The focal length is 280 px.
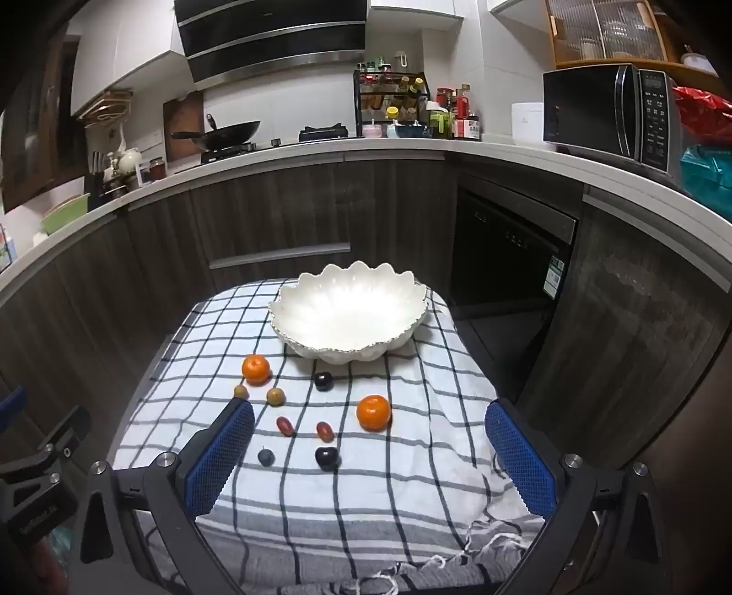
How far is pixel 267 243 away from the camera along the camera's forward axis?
99.7cm

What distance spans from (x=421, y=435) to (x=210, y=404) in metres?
0.322

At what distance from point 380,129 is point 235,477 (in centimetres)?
126.2

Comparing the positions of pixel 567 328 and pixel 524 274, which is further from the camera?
pixel 524 274

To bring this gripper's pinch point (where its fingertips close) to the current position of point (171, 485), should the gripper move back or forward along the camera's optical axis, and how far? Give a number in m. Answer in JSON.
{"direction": "back", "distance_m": 0.077}

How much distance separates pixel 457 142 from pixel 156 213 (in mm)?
1153

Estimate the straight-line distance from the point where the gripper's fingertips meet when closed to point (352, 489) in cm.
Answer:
21.8

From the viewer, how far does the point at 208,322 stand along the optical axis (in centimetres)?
56.0

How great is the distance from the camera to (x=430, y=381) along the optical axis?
400 millimetres

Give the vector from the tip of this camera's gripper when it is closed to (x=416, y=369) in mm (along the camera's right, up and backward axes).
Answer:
(69, -46, -295)

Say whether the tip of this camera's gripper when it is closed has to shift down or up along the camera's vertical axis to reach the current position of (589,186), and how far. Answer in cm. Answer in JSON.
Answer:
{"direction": "up", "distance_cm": 25.2}

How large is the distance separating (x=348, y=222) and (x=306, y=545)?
38.22 inches

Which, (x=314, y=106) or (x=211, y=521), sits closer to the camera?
(x=211, y=521)

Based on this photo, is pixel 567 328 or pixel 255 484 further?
pixel 567 328

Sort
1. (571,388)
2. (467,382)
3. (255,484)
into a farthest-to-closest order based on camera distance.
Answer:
(571,388), (467,382), (255,484)

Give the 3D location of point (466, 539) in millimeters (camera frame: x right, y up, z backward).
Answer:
(95, -220, -199)

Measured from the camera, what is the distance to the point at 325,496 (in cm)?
26.7

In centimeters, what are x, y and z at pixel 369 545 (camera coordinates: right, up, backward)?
(0.0, -23.7, -21.8)

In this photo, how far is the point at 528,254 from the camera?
56.9 cm

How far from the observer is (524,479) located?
71mm

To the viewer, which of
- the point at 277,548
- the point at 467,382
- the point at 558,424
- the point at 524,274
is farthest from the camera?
the point at 524,274

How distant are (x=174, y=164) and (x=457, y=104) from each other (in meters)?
1.486

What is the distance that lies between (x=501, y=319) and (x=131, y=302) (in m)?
1.416

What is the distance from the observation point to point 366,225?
100.8cm

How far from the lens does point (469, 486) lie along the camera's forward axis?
0.251 m

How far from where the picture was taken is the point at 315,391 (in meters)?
0.406

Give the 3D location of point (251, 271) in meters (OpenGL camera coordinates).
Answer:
(-0.474, 0.175, -1.049)
